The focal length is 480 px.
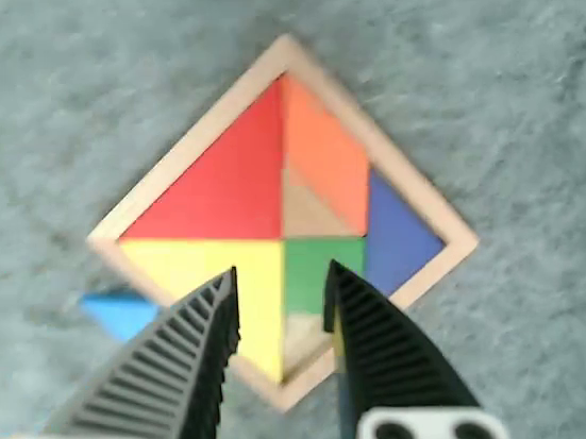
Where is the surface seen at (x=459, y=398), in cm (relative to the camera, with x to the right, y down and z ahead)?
(2.8, 3.0, 8.3)

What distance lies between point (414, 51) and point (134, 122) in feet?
0.37

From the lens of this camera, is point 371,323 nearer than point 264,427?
Yes

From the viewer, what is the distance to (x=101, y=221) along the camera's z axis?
197 mm

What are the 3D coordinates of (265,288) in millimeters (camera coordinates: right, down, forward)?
(-12, 30, 209)

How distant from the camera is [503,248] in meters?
0.22

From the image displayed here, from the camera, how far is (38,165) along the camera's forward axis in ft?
0.64

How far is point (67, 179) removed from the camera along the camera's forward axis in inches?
7.76

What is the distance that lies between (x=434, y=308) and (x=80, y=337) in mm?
161

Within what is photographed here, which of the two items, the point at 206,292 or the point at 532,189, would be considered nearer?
the point at 206,292

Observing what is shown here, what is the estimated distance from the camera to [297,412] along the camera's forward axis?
234mm

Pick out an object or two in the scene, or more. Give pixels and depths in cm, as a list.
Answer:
- square wooden tray [111,231]: 19.8 cm

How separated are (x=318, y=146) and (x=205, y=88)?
5.0 cm

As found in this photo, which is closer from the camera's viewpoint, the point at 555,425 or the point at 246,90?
the point at 246,90

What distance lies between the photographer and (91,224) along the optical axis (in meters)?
0.20

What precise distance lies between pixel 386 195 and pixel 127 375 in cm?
13.7

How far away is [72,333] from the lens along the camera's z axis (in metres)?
0.22

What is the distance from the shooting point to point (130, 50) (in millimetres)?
183
